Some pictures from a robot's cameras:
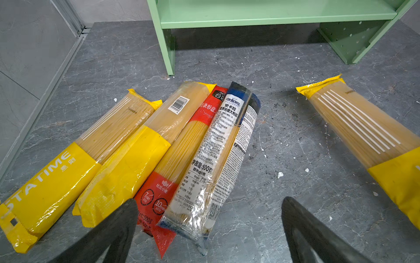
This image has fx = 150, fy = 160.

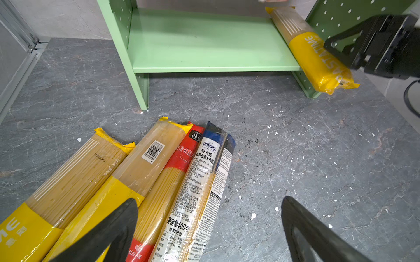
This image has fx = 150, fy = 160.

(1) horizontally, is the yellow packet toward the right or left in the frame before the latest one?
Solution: Left.
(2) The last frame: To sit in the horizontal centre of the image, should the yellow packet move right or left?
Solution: Left.
